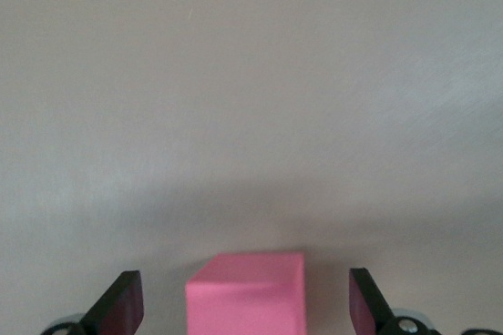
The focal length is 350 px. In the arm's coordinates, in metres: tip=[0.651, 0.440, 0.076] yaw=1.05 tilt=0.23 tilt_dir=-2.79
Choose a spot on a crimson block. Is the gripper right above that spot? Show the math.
Crimson block: at (247, 307)
Spot straight below the gripper: (273, 238)
Error right in the picture ≈ -0.004 m
Error up in the picture ≈ -0.022 m
Picture right, in the arm's axes = (cos(yaw), sin(yaw)) = (cos(1.05), sin(1.05)) = (0.498, 0.867)
Picture up, in the arm's axes = (-sin(yaw), cos(yaw)) = (-0.867, 0.498)
Move = error right × picture right + error up × picture up = -0.004 × (0.498, 0.867) + (-0.022) × (-0.867, 0.498) = (0.017, -0.014) m
Target = tip + move = (0.651, 0.440) + (0.017, -0.014) = (0.668, 0.426) m
Distance to move = √(0.017² + (-0.014)²) = 0.022 m
Lined up (within 0.02 m)? 0.022 ≥ 0.02, so no
